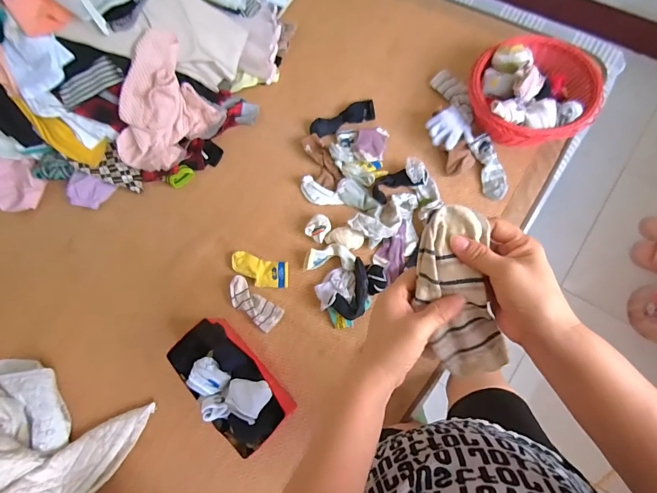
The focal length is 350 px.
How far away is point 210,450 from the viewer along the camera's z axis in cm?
79.5

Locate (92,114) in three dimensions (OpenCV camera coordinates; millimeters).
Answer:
(-617, -345, 912)

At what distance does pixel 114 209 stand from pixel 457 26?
1073 mm

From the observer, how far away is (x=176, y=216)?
0.971 metres

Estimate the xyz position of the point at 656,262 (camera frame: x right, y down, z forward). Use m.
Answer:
(1.062, 0.053, 1.128)

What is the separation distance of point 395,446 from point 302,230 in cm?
57.3

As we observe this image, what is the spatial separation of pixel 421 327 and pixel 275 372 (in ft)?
1.906

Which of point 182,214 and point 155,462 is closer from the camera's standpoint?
point 155,462

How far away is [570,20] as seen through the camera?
1387 mm

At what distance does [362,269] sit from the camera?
0.793 m

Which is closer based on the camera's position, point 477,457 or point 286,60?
point 477,457

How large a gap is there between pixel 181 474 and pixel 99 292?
0.485m

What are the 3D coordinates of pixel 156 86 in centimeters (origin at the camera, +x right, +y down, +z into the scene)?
(-42.5, -39.5, 86.1)

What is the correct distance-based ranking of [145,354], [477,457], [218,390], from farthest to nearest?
[145,354] > [218,390] > [477,457]

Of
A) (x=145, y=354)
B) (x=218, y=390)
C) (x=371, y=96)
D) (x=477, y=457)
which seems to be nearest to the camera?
(x=477, y=457)

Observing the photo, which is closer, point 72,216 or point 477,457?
point 477,457

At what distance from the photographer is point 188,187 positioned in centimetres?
95.8

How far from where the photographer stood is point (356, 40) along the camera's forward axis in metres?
0.995

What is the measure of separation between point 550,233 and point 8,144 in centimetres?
174.9

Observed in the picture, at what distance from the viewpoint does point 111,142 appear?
38.08 inches

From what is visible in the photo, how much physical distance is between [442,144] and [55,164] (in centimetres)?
104.5

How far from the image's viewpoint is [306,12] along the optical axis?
102.6cm

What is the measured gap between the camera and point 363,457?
32.7 centimetres
